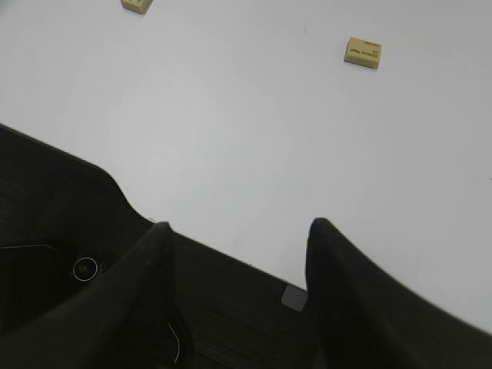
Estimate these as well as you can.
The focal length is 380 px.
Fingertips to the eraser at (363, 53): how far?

29.8 centimetres

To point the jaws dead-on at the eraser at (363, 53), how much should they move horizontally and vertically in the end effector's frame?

right by 11.9 centimetres, then up by 2.5 centimetres

